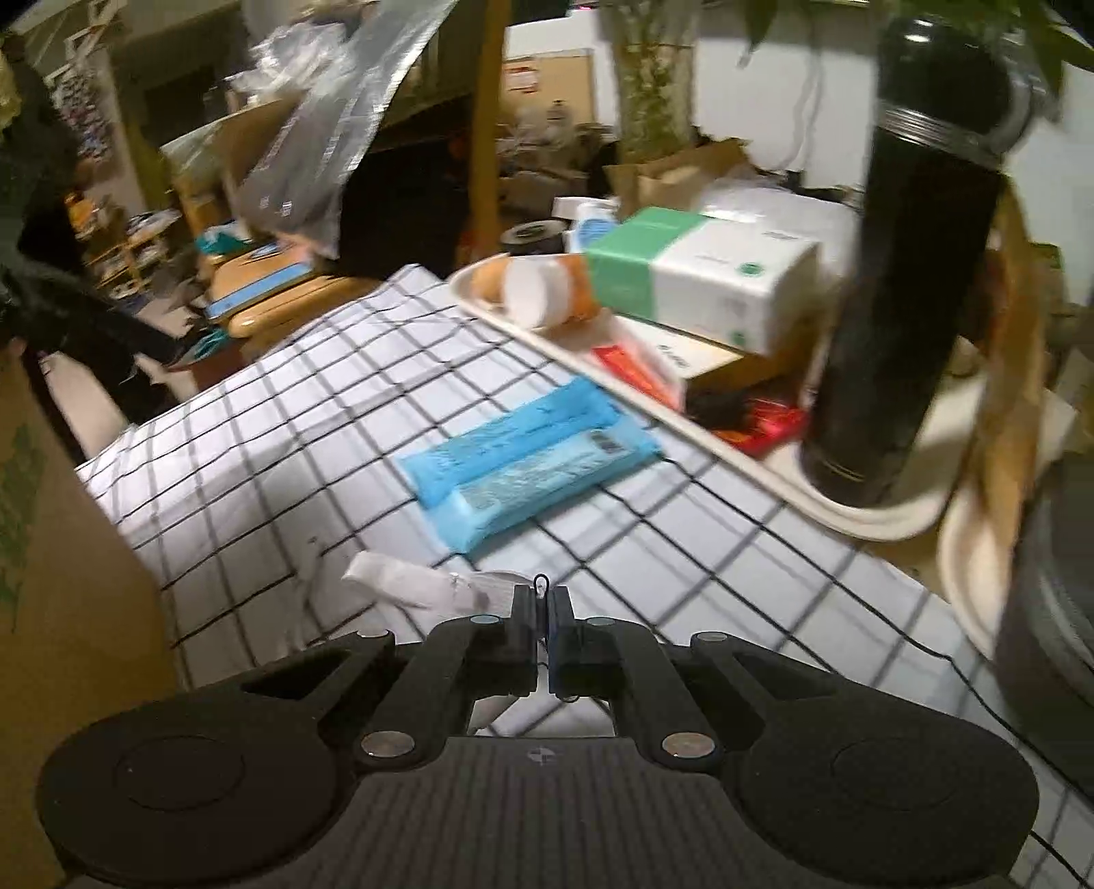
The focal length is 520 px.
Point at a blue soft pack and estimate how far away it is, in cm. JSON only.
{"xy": [522, 467], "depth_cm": 27.0}
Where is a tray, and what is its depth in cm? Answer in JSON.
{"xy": [921, 492], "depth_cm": 22.9}
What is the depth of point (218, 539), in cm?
26.8
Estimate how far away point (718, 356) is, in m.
0.284
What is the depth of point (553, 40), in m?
0.958
